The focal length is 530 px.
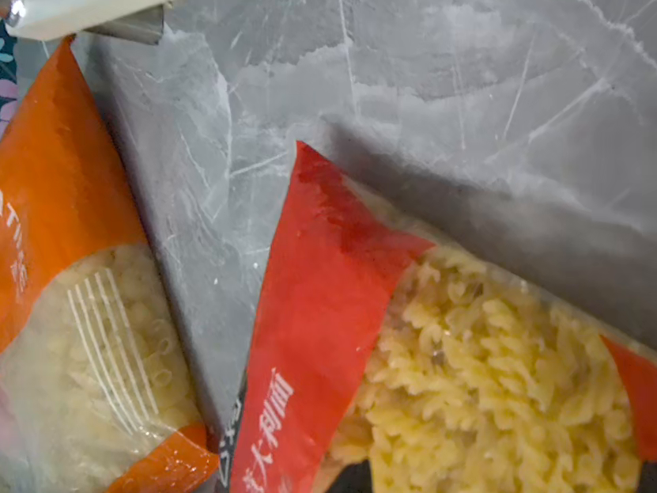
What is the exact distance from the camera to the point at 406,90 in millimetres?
194

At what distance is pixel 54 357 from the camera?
366 mm

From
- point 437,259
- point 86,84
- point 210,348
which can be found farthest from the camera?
point 86,84

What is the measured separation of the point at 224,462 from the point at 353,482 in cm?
14.0

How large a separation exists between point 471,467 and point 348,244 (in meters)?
0.07

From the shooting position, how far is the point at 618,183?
13.1cm

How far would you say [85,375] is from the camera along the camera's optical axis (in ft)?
1.15

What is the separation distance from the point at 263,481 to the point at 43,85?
0.31 m

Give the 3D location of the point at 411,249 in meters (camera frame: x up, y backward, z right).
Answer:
(-0.001, -0.161, 0.026)

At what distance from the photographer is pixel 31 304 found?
383mm

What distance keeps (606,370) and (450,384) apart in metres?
0.04

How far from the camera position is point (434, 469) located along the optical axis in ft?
0.44

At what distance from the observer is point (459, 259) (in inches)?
5.98

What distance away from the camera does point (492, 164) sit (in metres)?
0.17

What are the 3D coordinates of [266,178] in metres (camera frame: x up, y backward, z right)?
(0.031, -0.273, -0.025)

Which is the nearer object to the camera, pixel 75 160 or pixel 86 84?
pixel 75 160

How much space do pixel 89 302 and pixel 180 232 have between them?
56 millimetres

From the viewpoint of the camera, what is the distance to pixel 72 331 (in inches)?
13.99

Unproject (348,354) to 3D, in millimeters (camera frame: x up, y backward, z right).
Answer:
(-29, -165, 8)

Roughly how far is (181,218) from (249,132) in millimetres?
83

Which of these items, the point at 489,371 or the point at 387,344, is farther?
the point at 387,344

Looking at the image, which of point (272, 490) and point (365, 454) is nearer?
point (365, 454)

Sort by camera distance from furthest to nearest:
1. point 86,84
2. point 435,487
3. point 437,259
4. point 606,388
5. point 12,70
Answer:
1. point 12,70
2. point 86,84
3. point 437,259
4. point 435,487
5. point 606,388
